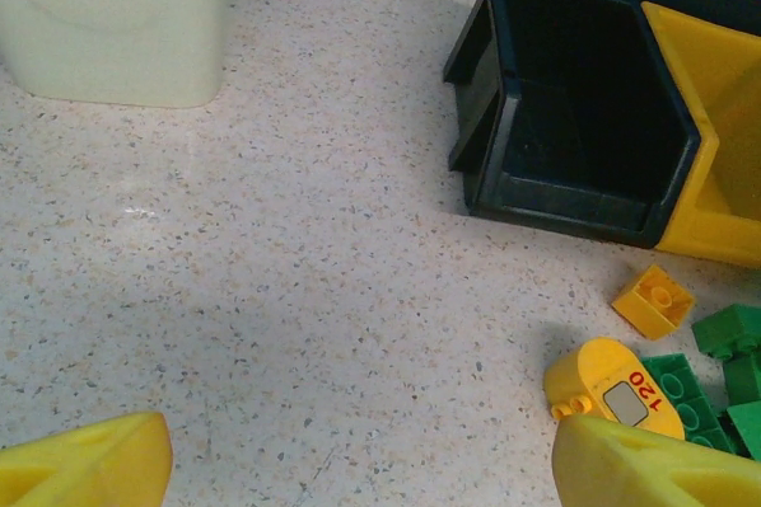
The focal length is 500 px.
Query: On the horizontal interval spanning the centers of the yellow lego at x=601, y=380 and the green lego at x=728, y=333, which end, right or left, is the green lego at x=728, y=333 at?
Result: right
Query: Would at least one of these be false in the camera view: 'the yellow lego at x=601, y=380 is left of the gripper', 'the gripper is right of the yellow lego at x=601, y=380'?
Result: yes
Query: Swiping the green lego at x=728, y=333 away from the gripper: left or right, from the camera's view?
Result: right
